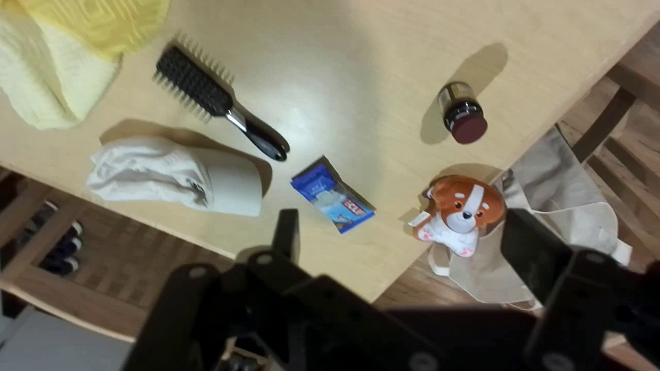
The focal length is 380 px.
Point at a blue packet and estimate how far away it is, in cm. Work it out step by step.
Pixel: (332, 198)
Edges: (320, 210), (344, 185)
Apparent size = sqrt((344 - 320)^2 + (210 - 185)^2) = 35 px
Actual size: about 6.0 cm
Distance from the camera = focal length * actual size / apparent size = 380 * 6.0 / 35 = 65.1 cm
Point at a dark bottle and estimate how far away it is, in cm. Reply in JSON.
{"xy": [461, 110], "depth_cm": 44.0}
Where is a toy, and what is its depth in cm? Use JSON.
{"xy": [466, 206], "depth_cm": 55.2}
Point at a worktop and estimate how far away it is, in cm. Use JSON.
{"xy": [381, 51], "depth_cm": 48.6}
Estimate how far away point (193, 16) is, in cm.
48.4
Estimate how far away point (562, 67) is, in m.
0.478
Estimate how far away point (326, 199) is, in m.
0.616
